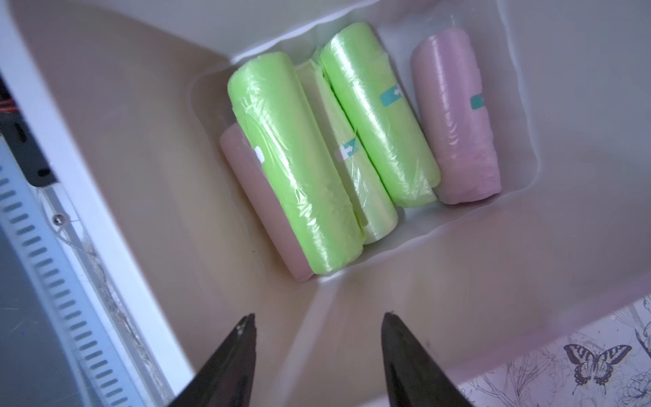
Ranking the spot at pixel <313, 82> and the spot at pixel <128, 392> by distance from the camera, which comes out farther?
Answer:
spot at pixel <128, 392>
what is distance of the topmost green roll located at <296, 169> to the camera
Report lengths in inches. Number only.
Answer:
5.8
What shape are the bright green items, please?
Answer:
Long cylinders
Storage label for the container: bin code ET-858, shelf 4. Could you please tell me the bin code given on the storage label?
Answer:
The bin code is ET-858.
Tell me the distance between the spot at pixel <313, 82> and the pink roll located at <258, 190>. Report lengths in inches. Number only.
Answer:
3.5
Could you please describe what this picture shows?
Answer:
Several green and pink plastic rolls lie at the bottom of an off-white box, with two black gripper fingers at the lower edge of the view.
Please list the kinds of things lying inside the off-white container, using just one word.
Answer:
Rolls
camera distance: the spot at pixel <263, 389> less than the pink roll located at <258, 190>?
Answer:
Yes
